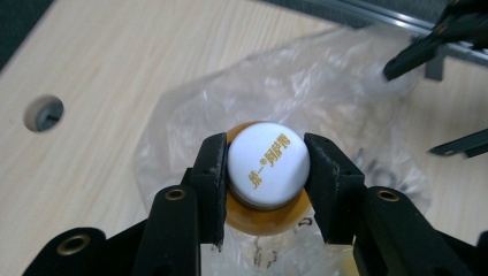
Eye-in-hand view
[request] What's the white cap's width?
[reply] about 3.0 cm
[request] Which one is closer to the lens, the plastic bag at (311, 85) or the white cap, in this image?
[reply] the white cap
